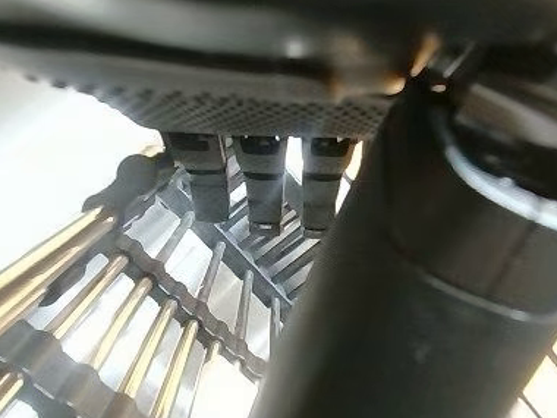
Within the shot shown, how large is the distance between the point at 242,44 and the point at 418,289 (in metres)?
0.037

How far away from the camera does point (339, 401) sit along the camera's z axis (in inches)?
2.37

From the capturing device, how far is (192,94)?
0.073 metres

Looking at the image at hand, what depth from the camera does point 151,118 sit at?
0.080 meters

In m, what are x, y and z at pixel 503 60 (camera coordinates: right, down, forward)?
(0.026, -0.017, 0.053)

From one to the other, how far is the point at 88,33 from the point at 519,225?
0.188 ft

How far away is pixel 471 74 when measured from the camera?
0.054 m

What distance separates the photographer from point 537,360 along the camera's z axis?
0.191 ft

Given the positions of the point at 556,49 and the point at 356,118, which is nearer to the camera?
the point at 556,49

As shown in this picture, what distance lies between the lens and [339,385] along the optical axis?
6.0 cm

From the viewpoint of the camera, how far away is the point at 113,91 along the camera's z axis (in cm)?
7.4

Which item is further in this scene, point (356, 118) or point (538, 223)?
point (356, 118)

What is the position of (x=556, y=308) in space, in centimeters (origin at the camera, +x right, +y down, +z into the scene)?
(3.6, 1.3, 5.4)

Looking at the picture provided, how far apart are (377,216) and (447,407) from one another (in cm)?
2.8

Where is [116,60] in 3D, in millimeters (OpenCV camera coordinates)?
(-22, -20, 66)

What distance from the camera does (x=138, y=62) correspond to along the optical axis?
6.6 cm

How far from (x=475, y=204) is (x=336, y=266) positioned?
0.79 inches

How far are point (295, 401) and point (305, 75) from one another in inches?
1.84

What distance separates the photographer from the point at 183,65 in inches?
2.59
